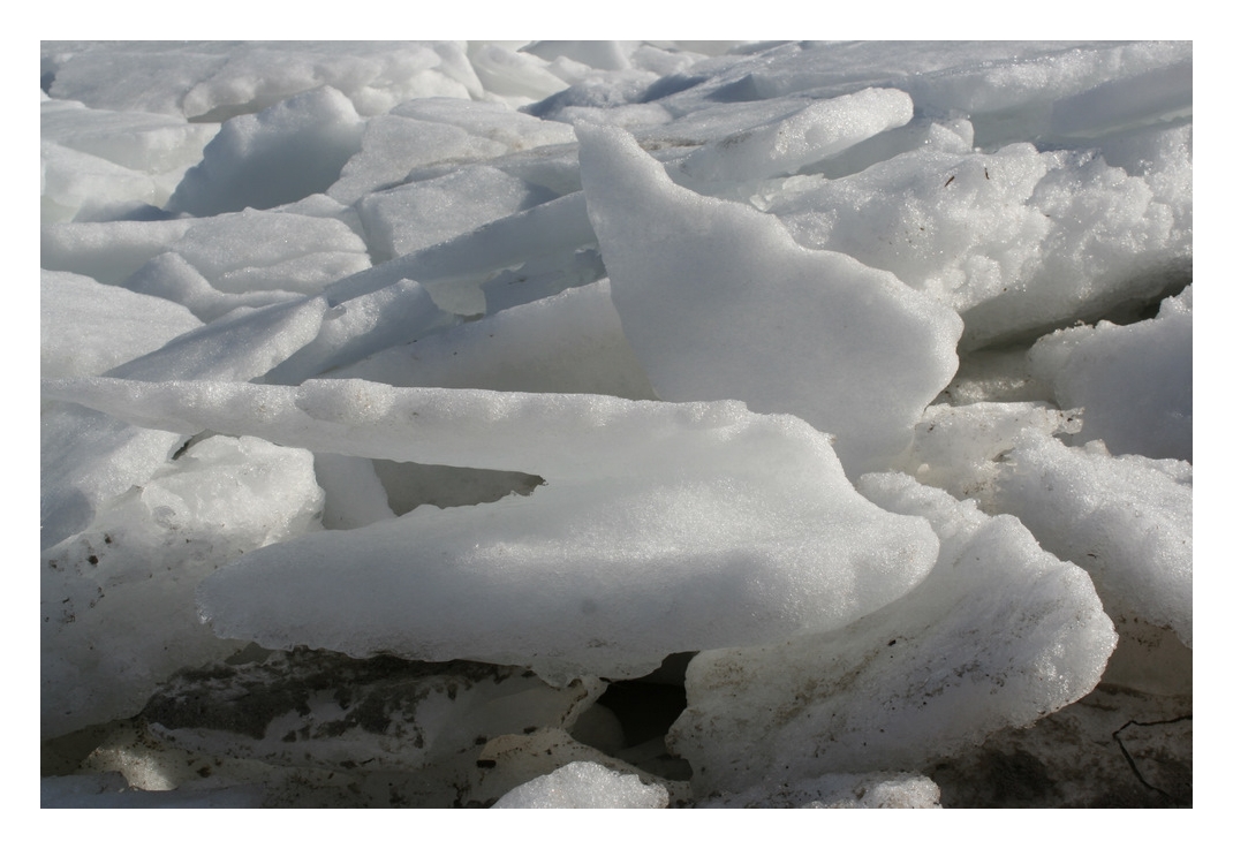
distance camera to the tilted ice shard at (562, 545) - 5.7 feet
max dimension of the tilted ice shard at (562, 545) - 3.4 feet
